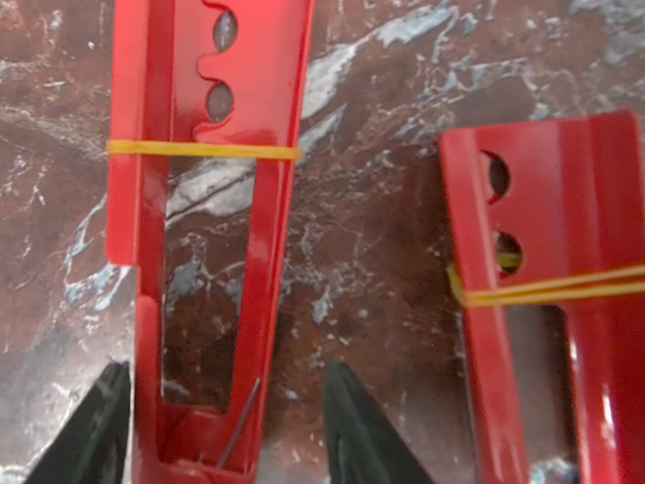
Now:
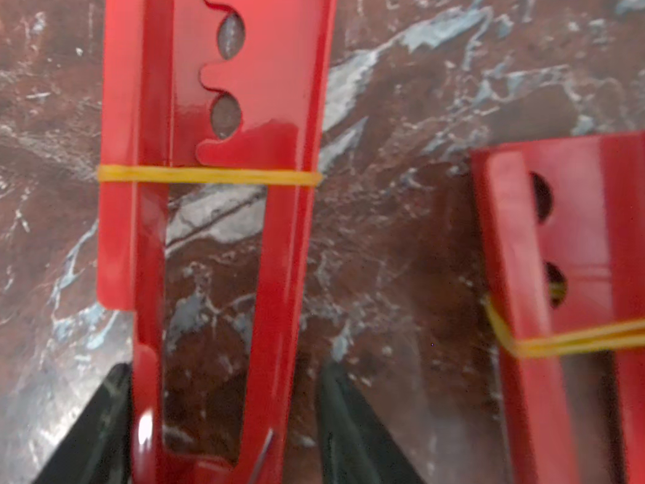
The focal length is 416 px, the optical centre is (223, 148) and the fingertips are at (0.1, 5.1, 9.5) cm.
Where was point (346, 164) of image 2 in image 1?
[327, 146]
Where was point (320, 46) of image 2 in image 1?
[302, 40]
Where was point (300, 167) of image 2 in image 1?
[285, 144]
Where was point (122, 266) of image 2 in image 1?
[128, 230]
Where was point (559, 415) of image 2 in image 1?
[505, 358]
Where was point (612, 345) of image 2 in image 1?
[552, 298]
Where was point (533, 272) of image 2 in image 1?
[482, 235]
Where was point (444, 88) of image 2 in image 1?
[415, 78]
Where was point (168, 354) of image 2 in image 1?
[167, 315]
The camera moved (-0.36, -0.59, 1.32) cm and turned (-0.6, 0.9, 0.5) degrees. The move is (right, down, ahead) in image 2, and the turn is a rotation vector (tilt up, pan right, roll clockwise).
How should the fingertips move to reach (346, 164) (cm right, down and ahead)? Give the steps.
Same point in image 1: (327, 146)
Lens distortion: small
Without the rotation = (327, 146) rotated by (0.6, -0.9, -0.5) degrees = (320, 141)
Disparity in x = 320 - 346 = -26 px
Pixels from centre = 320 - 223 = 97 px
Depth = (focal length * move right - pixels from centre * move ahead) / disparity = (416 * (-0.36) - 97 * 1.32) / (-26) = (-149.76 - 128.04) / (-26) = -277.8 / (-26) = 10.7 cm
Right of the camera = (x - centre x) * depth / focal length = (346 - 223) * 10.7 / 416 = 3.2 cm
Down from the camera = (y - centre y) * depth / focal length = (164 - 148) * 10.7 / 416 = 0.4 cm
From the fingertips = (right, down, depth) - fingertips = (3.2, 0.4, 10.7) - (0.1, 5.1, 9.5) = (3.1, -4.7, 1.2) cm
Would the fingertips close on that exact spot? no
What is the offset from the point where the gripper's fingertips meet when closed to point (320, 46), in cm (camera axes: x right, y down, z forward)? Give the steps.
Same point in image 1: (302, 40)
Lens distortion: small
Without the rotation = (302, 40) rotated by (0.6, -0.9, -0.5) degrees = (294, 35)
Disparity in x = 294 - 320 = -26 px
Pixels from centre = 294 - 223 = 71 px
Depth = (focal length * move right - pixels from centre * move ahead) / disparity = (416 * (-0.36) - 71 * 1.32) / (-26) = (-149.76 - 93.72) / (-26) = -243.48 / (-26) = 9.4 cm
Right of the camera ≈ 2.2 cm
Down from the camera ≈ -2.1 cm
From the fingertips = (right, down, depth) - fingertips = (2.2, -2.1, 9.4) - (0.1, 5.1, 9.5) = (2.1, -7.2, -0.1) cm
Would the fingertips close on that exact spot? no
